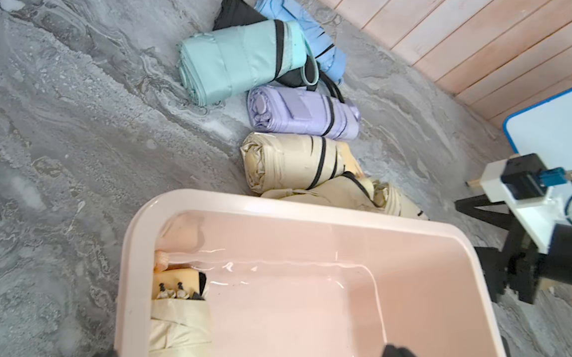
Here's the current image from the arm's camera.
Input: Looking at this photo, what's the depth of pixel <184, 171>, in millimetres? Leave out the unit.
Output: 333
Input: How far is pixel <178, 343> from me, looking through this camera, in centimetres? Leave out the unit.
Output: 22.5
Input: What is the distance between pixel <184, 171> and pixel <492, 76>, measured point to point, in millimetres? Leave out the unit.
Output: 681
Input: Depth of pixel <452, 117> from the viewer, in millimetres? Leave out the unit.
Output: 695
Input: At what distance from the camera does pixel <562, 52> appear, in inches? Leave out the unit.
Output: 26.8
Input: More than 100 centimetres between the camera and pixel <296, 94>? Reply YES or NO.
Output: NO.
